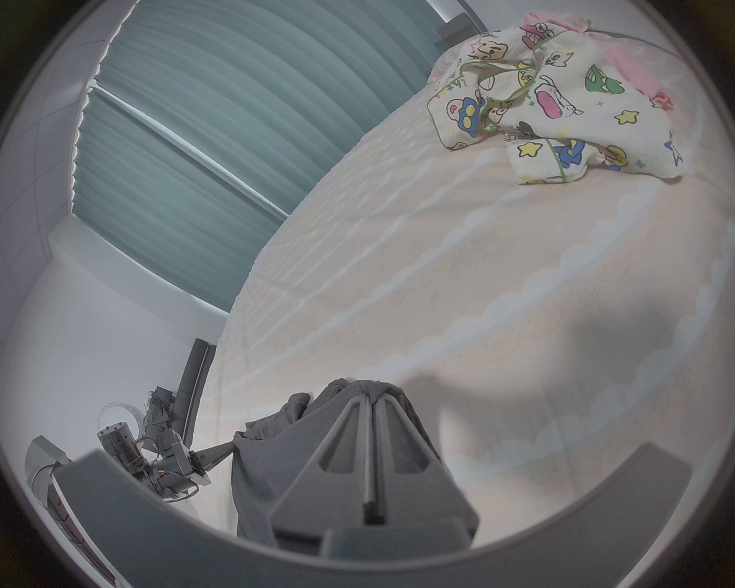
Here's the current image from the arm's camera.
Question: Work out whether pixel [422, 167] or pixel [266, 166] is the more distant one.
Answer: pixel [266, 166]

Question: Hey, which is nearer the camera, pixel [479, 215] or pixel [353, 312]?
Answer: pixel [479, 215]

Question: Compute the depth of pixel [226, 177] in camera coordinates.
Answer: roughly 1127 millimetres

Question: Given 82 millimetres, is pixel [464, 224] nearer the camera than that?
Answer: no

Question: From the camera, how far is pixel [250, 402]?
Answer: roughly 292 millimetres

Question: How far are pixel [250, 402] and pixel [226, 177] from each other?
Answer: roughly 1571 millimetres

